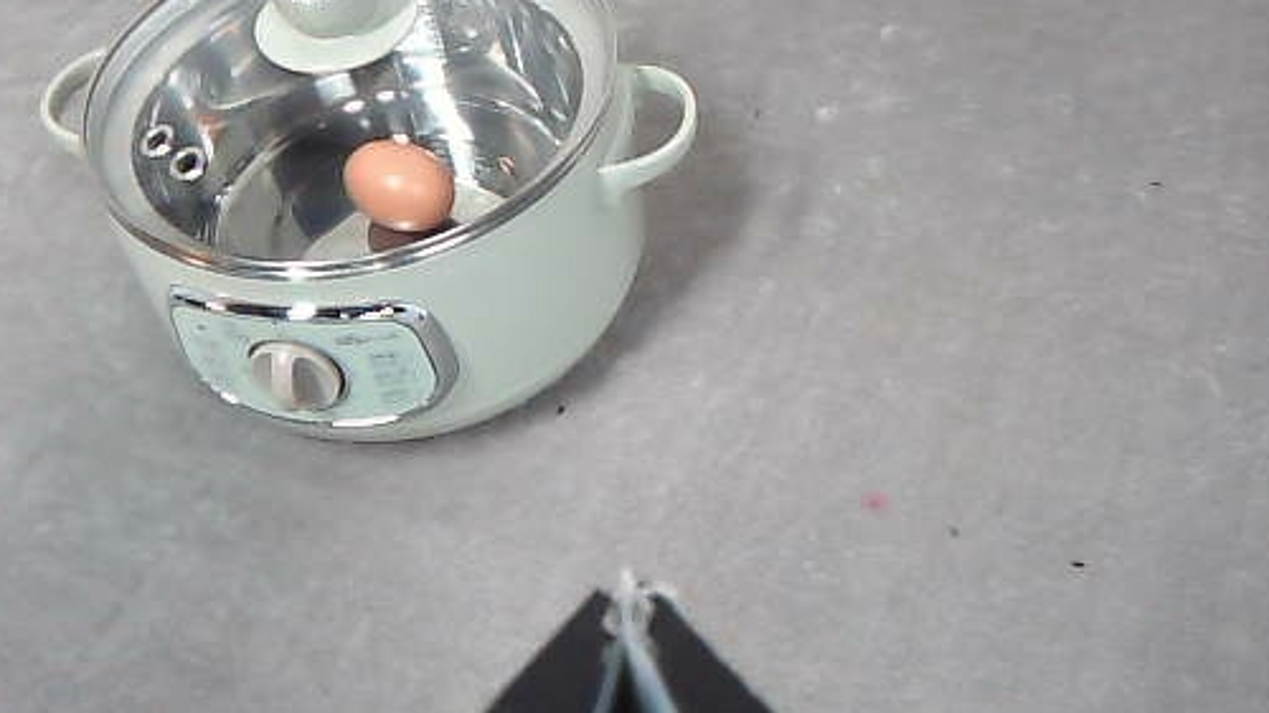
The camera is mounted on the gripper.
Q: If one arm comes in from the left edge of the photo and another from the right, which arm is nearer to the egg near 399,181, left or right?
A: left
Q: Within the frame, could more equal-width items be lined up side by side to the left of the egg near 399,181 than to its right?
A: no
